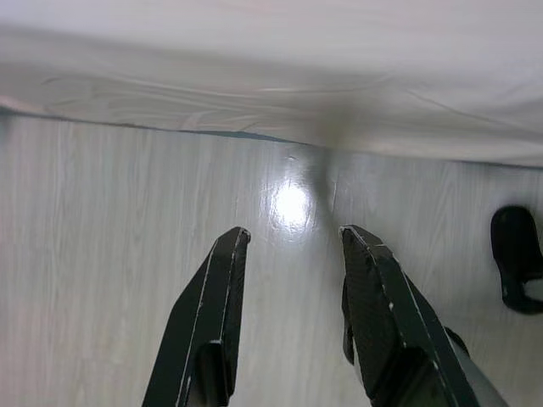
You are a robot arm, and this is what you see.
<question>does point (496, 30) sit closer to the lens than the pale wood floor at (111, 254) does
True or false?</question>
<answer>true</answer>
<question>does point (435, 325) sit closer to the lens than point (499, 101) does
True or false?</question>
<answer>true</answer>
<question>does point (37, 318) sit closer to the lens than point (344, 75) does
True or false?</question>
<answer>false</answer>
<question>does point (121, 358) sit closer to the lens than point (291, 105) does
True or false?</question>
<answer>false</answer>
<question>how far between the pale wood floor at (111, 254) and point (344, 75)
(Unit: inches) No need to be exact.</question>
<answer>26 in</answer>
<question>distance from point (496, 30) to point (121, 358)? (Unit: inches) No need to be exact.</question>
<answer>32 in</answer>
